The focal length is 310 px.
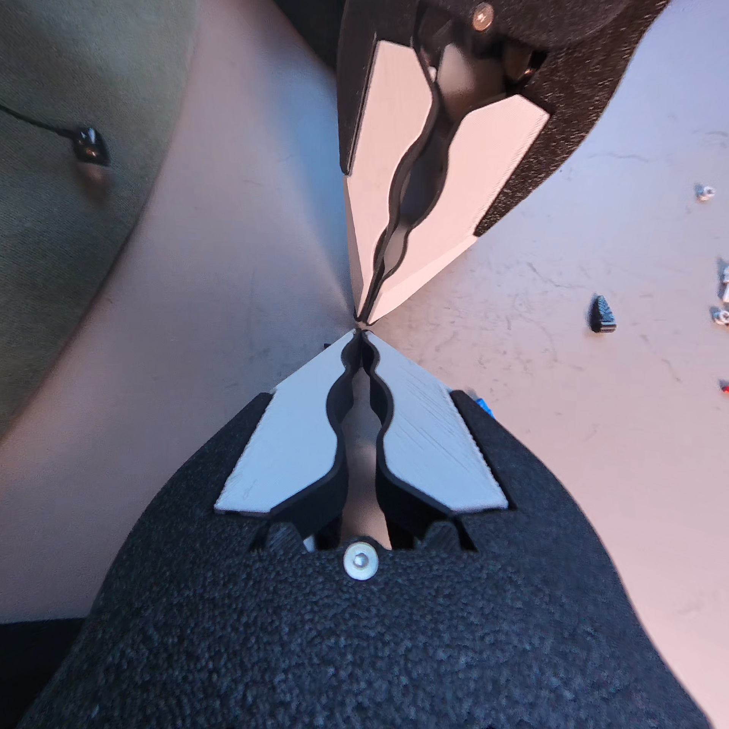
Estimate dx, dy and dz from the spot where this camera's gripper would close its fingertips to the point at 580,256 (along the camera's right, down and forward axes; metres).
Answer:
(0.128, -0.050, 0.029)

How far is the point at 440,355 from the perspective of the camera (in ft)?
0.538

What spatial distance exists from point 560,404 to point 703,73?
0.884ft

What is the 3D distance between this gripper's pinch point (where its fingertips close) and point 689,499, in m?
0.189

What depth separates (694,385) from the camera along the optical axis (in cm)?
17.2

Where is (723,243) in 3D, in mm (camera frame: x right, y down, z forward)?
(224, -75, 191)

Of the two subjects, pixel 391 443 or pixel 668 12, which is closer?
pixel 391 443

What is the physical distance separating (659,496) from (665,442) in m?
0.029

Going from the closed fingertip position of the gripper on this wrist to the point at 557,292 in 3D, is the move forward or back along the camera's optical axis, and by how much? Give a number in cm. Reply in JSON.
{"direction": "forward", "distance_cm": 2.3}

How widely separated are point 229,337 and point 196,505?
4.26 inches

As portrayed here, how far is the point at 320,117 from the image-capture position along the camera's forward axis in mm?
185

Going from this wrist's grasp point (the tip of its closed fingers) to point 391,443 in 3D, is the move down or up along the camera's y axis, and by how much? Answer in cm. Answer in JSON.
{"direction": "down", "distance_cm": 3.5}

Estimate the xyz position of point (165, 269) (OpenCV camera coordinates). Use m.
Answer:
(-0.105, -0.050, 0.161)

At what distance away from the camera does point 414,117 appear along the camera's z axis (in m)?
0.109

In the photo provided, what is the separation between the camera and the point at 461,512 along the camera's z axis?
0.063 metres

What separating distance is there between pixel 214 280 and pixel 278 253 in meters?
0.037

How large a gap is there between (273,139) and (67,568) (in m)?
0.238

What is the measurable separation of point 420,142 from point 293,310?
9.3cm

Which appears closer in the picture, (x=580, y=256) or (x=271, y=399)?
(x=271, y=399)

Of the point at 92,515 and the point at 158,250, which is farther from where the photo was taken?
the point at 158,250

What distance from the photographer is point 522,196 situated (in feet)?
0.363

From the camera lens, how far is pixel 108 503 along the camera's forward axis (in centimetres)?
13.8

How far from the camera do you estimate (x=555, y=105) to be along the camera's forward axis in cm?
9.7

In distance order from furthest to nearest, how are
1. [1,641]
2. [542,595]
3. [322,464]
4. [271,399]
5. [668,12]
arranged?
1. [668,12]
2. [1,641]
3. [271,399]
4. [322,464]
5. [542,595]

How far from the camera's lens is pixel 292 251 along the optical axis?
0.552ft

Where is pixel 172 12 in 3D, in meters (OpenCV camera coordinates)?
(-0.107, -0.196, 0.170)

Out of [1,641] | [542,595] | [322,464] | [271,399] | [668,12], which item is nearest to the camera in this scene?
[542,595]
